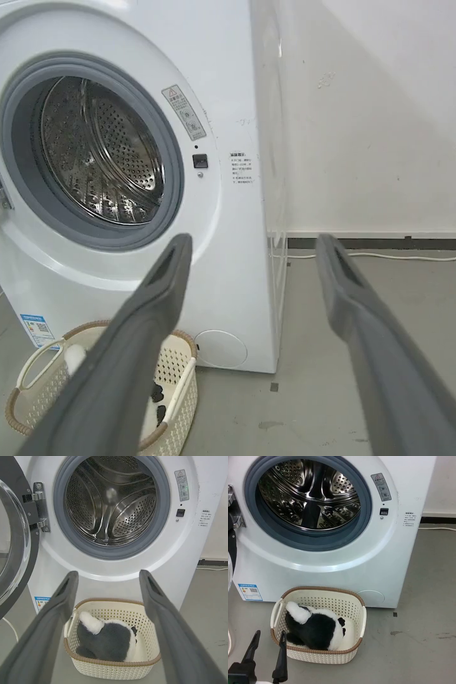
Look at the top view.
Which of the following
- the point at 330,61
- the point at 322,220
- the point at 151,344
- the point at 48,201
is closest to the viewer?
the point at 151,344

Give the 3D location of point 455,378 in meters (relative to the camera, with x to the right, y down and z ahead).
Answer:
(0.466, 0.309, 0.606)

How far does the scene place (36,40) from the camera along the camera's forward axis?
0.462 meters

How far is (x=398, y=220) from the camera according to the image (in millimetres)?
973

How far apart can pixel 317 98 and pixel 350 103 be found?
90 mm

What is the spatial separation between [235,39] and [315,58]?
21.38 inches

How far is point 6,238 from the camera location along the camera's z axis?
639 millimetres

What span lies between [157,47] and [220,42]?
3.47 inches

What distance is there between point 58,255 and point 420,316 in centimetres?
85.5

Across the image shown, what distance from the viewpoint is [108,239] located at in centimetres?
60.9

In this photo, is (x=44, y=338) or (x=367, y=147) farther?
(x=367, y=147)

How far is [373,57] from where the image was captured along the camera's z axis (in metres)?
0.785

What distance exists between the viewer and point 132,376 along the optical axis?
0.068m

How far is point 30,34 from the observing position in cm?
46.1

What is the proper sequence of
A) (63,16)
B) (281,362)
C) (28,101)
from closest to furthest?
(63,16) < (28,101) < (281,362)

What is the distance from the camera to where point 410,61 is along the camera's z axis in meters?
0.769

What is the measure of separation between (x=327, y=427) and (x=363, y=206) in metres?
0.652

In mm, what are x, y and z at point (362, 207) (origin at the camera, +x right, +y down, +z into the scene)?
(431, -67, 979)

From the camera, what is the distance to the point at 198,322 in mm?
620

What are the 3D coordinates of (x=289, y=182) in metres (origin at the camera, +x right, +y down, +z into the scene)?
(0.198, -0.147, 0.996)

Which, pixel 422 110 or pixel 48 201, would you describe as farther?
pixel 422 110

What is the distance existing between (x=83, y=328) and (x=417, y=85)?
1.008 m

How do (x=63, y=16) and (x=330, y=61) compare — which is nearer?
(x=63, y=16)
